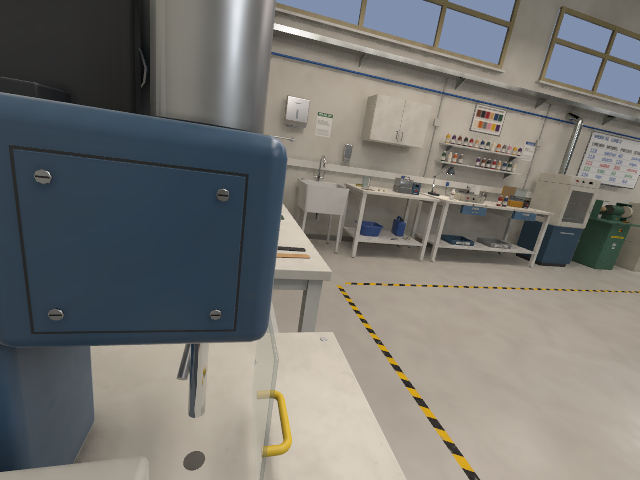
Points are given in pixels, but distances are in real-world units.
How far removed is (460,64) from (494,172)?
1759mm

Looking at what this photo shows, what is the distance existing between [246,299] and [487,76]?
5.539 meters

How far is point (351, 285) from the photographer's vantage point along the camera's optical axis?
3.159 meters

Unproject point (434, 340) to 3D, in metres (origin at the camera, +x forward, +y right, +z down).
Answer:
(2.375, 0.876, 0.768)

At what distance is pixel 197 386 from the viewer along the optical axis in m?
0.324

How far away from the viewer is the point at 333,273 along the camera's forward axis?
134.05 inches

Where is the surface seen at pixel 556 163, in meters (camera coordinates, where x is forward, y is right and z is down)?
(5.316, 4.049, -1.310)

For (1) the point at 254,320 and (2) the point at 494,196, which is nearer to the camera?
(1) the point at 254,320

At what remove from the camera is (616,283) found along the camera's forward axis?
15.444 feet

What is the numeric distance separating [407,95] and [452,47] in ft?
2.879

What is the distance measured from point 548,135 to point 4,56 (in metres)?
6.490

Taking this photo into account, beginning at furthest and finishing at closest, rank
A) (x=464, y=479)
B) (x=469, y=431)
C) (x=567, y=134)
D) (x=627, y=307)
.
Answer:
(x=567, y=134), (x=627, y=307), (x=469, y=431), (x=464, y=479)

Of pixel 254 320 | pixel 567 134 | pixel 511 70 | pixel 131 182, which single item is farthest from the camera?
pixel 567 134

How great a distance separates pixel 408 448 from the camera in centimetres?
143.4

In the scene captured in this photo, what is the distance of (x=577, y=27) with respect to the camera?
4.647m

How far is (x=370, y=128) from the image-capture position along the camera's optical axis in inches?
159.24

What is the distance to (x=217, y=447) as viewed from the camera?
0.382 metres

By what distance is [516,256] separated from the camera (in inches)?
214.81

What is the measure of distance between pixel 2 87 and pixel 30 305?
15.8 cm

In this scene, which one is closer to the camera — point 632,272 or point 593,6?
point 593,6

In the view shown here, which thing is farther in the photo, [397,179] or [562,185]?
[562,185]

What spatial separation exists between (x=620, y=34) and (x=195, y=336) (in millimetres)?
7434

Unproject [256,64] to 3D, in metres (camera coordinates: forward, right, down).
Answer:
(0.231, -0.047, -0.130)
